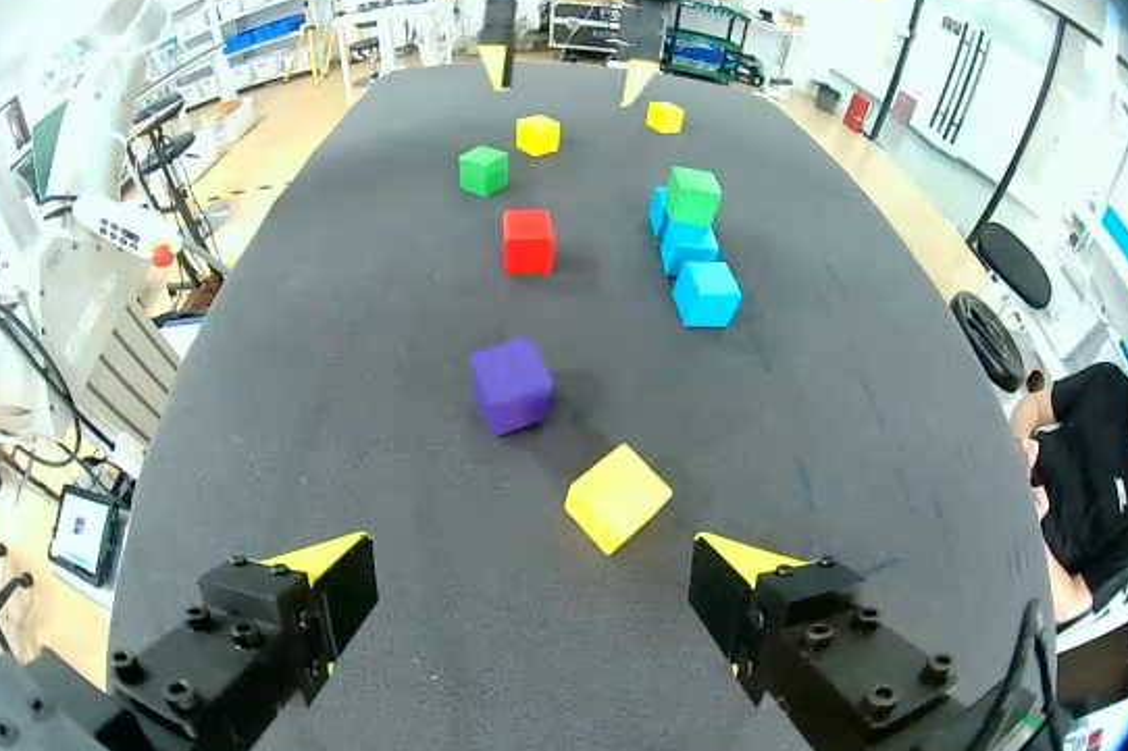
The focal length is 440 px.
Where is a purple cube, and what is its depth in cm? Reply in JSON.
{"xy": [515, 381], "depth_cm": 19.2}
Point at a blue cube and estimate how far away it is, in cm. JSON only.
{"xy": [708, 296], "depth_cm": 23.7}
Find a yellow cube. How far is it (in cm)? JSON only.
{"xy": [621, 494], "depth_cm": 16.5}
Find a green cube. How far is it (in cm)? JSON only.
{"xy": [694, 188], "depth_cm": 25.0}
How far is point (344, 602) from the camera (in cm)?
8.2
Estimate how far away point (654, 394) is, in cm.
22.9
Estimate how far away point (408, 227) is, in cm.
30.1
